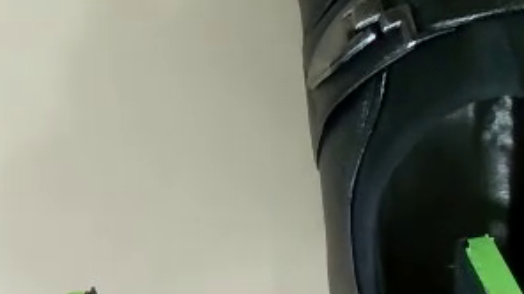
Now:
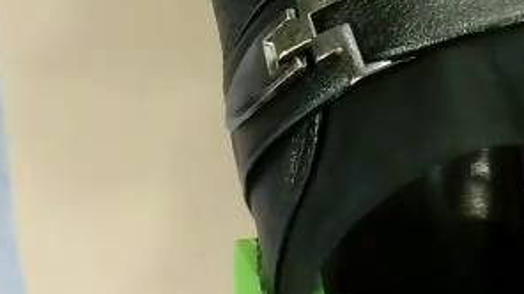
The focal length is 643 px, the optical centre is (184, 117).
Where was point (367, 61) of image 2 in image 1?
moved
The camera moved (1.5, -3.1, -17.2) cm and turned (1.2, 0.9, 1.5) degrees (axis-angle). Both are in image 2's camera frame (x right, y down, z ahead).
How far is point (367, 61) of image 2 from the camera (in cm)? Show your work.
Match in image 1: it moved, so can't triangulate
Depth ~ 9.4 cm
